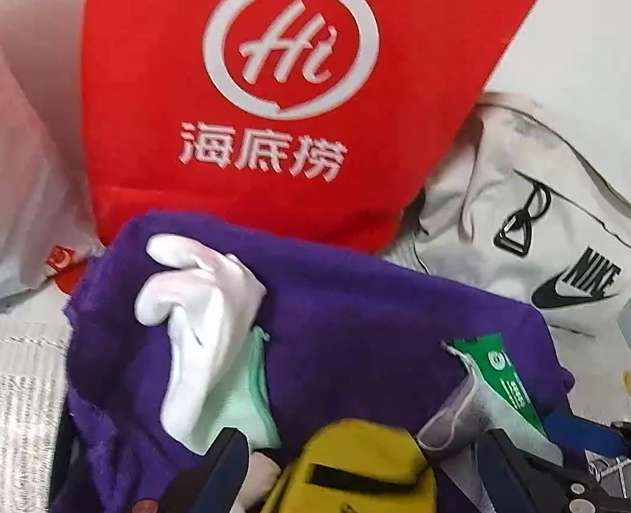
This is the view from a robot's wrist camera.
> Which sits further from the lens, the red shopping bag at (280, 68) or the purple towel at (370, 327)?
The purple towel.
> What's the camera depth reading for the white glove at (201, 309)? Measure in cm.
17.1 cm.
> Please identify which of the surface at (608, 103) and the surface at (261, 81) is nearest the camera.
The surface at (261, 81).
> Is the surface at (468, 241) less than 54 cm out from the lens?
Yes.
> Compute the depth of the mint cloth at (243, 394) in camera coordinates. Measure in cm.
18.4 cm.
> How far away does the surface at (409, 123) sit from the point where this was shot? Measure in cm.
20.7 cm.
